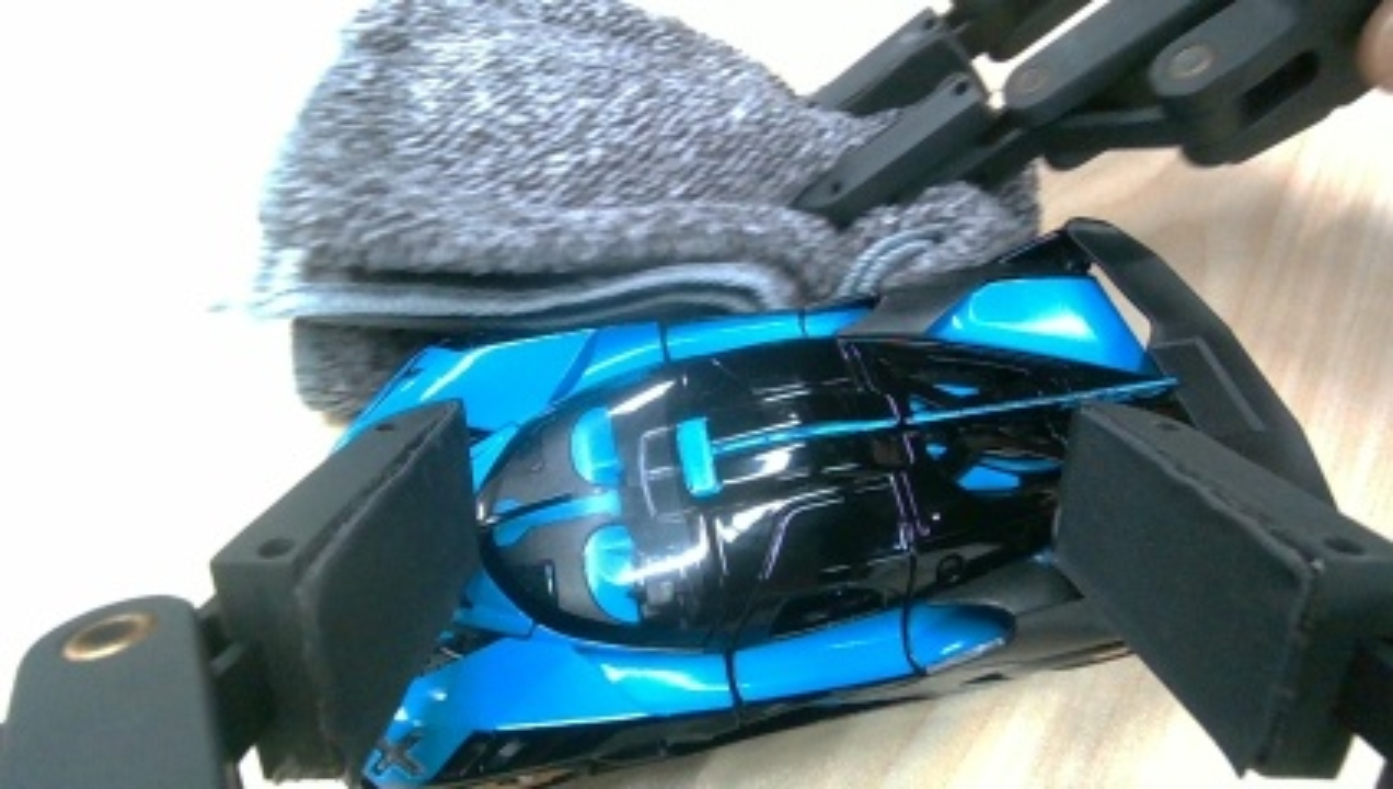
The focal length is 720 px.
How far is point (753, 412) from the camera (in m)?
0.10
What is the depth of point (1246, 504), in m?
0.06
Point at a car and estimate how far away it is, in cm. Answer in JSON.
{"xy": [760, 517], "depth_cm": 9.3}
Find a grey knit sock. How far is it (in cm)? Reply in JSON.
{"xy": [550, 159], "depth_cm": 12.2}
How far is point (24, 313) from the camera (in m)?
0.15
